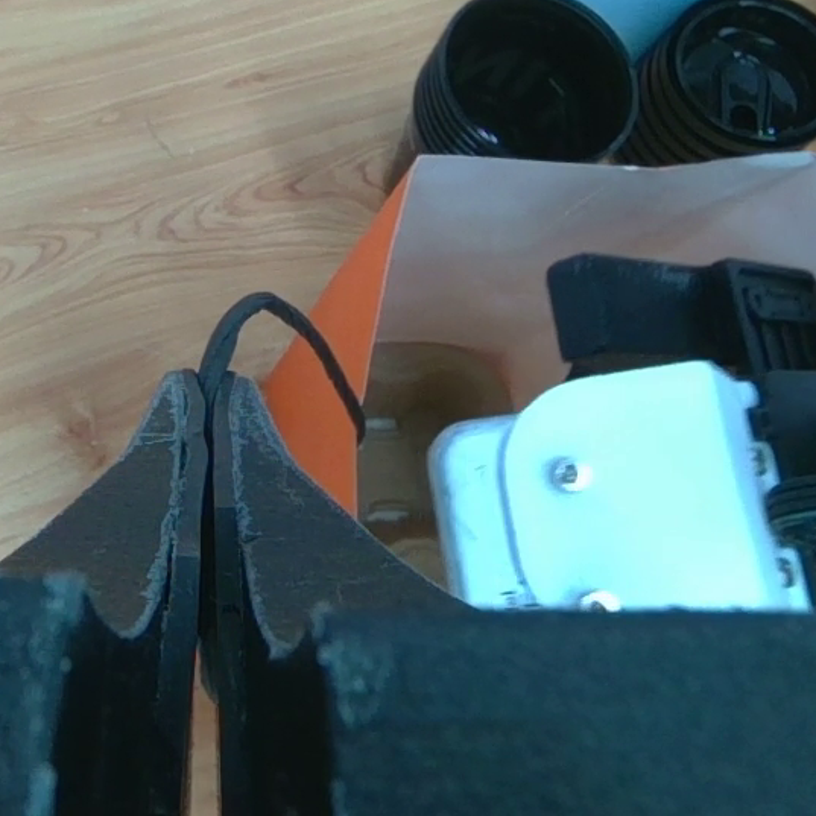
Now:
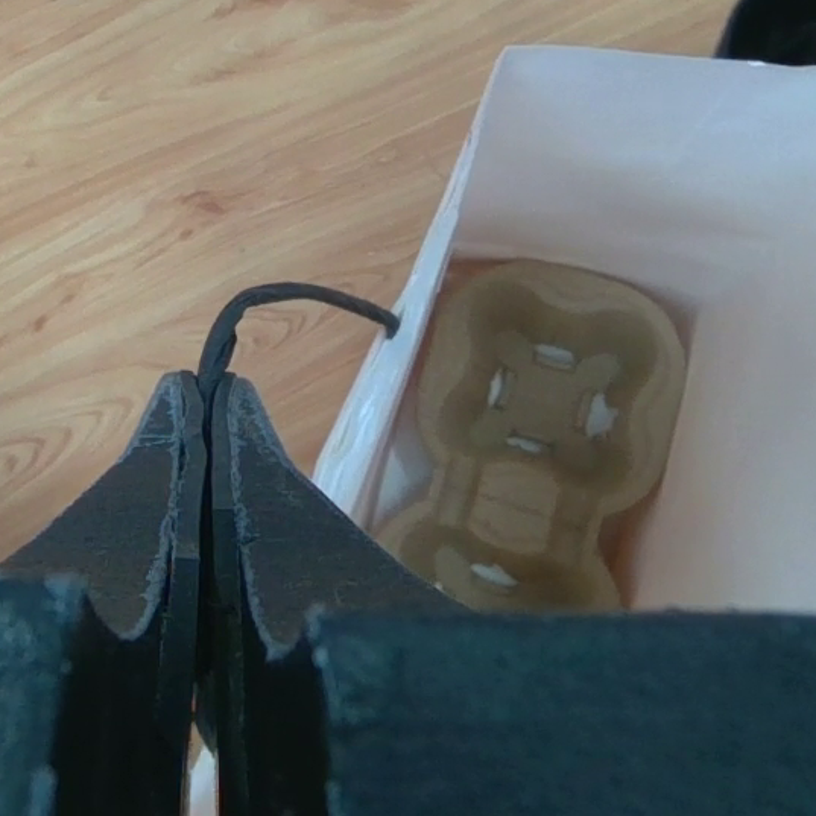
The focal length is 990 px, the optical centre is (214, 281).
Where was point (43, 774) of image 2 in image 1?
on the gripper
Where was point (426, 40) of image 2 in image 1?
[157, 12]
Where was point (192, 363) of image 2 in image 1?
out of view
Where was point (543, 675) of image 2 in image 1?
on the gripper
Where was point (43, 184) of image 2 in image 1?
out of view
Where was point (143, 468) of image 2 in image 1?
on the gripper
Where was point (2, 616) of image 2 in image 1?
on the gripper
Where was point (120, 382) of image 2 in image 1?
out of view
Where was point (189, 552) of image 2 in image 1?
on the gripper
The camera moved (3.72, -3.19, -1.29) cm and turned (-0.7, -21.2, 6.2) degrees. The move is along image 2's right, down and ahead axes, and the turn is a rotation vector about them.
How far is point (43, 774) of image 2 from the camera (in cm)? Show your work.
Match in image 1: it moves with the camera, so can't triangulate
Depth by eye ≈ 3.1 cm
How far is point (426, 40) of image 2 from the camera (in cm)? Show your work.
Match in image 1: (157, 12)
Lens distortion: small
Without the rotation = (157, 12) rotated by (0.7, 21.2, -6.2) degrees = (502, -26)
Shift in x = 502 - 426 = 76 px
Pixels from centre = 502 - 214 = 288 px
Depth = (focal length * move right - pixels from centre * move ahead) / shift = (990 * 3.72 - 288 * (-1.29)) / 76 = (3682.8 - (-371.52)) / 76 = 4054.32 / 76 = 53.3 cm
